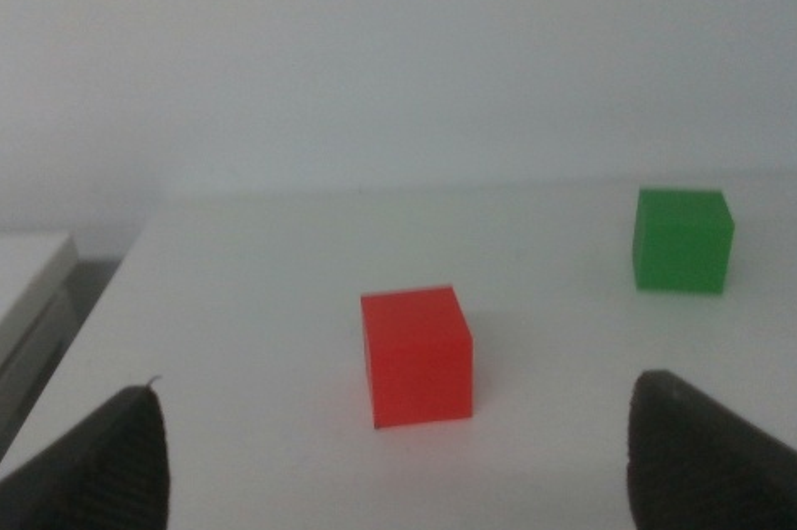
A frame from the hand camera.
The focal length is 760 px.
To grasp the red cube located at 416,354, the jaws have to slide right.
The red cube located at 416,354 is at a depth of 364 mm.
In the pointing direction, the distance still to close between the jaws and the green cube located at 683,240 is 324 mm.
The lateral shift required before the jaws line up with the green cube located at 683,240 is 184 mm to the right.
